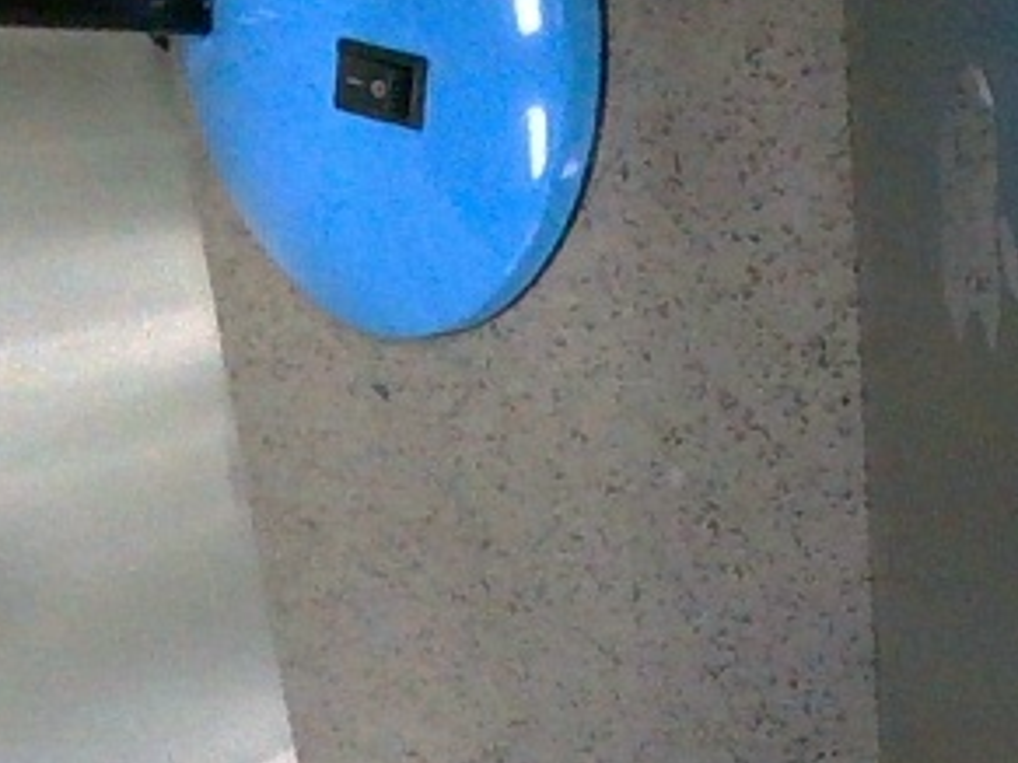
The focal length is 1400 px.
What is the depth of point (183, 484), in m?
0.432
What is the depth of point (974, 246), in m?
0.242
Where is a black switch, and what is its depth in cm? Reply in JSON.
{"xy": [383, 78], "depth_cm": 29.1}
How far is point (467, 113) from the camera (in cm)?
29.4
